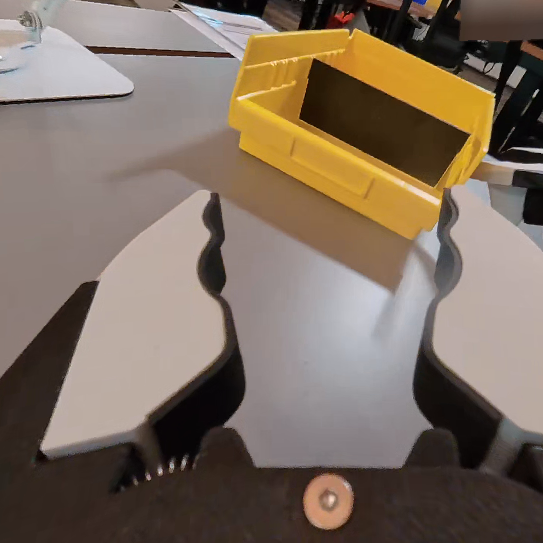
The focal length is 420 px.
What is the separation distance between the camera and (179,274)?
0.313 feet

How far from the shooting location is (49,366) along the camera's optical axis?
3.16 inches

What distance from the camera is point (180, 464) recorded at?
3.04 inches

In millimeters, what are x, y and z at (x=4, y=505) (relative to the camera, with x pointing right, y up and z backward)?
(-33, -29, -64)

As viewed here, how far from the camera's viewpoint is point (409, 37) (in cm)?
348.8

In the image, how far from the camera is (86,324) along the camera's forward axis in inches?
3.43

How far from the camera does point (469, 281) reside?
0.083 m

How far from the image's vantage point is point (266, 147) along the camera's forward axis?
14.57 inches

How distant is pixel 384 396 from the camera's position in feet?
0.767

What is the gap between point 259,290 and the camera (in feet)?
0.879
